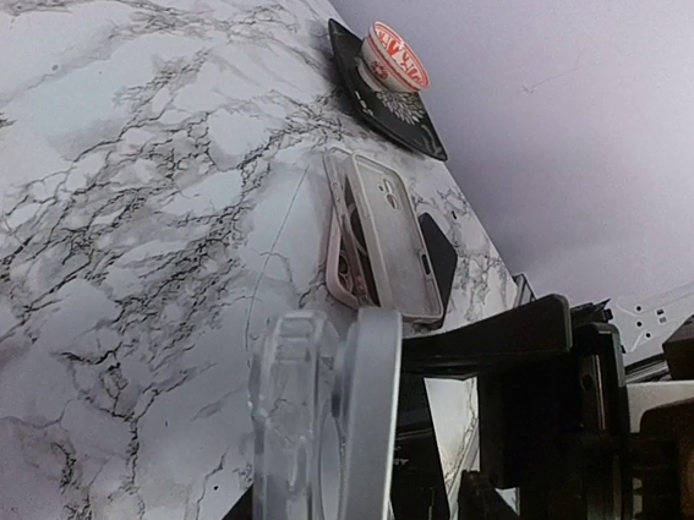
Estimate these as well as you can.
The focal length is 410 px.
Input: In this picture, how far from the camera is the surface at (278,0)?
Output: ~47.0 centimeters.
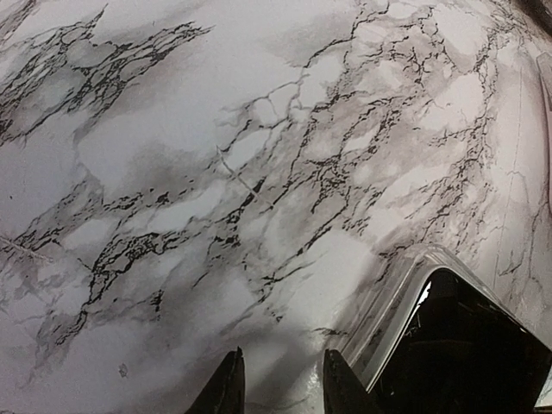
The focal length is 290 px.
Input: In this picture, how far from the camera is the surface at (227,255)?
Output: ~10.0 centimeters.
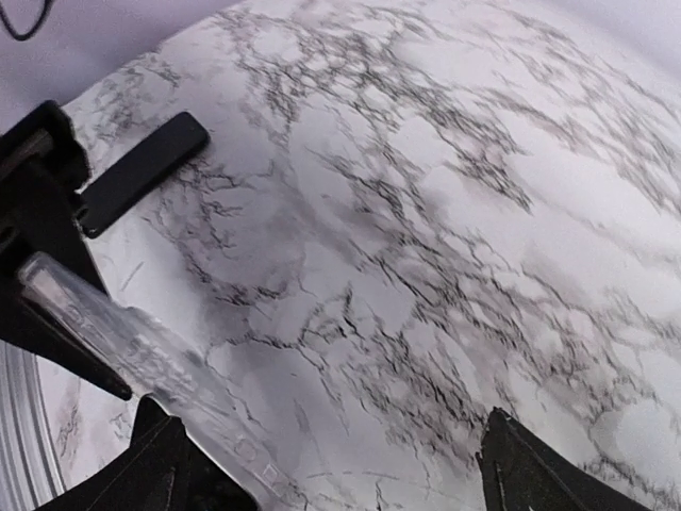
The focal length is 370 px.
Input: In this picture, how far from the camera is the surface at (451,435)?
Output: ~16.9 centimeters.
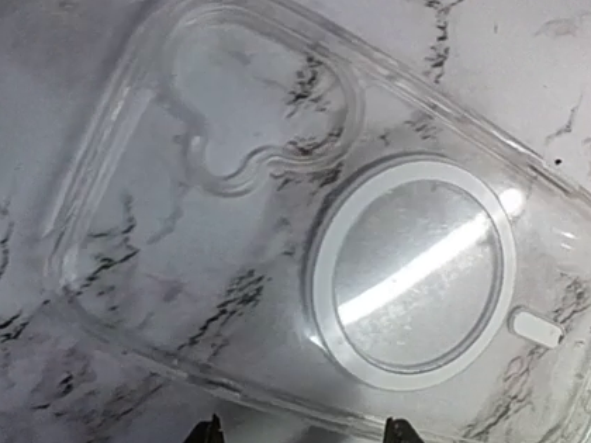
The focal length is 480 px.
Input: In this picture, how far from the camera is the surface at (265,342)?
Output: ~10.0 centimeters.
